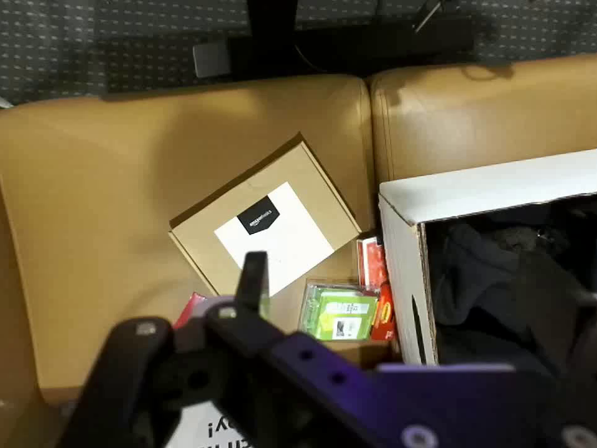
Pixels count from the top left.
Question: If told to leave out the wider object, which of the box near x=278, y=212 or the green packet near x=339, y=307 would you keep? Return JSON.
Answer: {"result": "the green packet"}

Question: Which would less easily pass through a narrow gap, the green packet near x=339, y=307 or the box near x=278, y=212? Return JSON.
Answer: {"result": "the box"}

